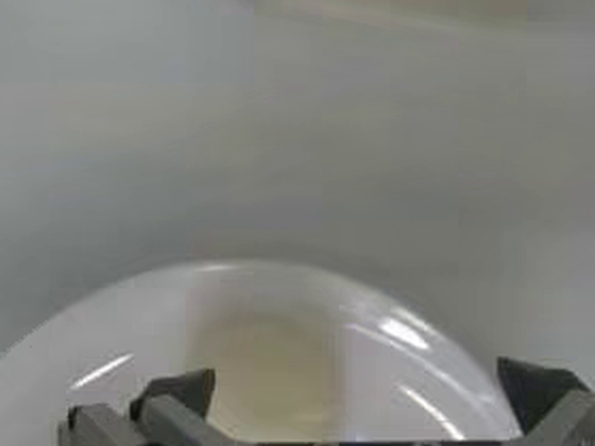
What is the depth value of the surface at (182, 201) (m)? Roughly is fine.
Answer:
That's 0.35 metres.
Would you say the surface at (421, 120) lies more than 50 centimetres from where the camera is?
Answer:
No.
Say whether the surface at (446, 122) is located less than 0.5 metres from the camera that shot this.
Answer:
Yes.
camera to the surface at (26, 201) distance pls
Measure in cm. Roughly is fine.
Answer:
About 35 centimetres from the camera.
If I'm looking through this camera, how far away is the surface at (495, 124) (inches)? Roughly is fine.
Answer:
I'd estimate 14 inches.
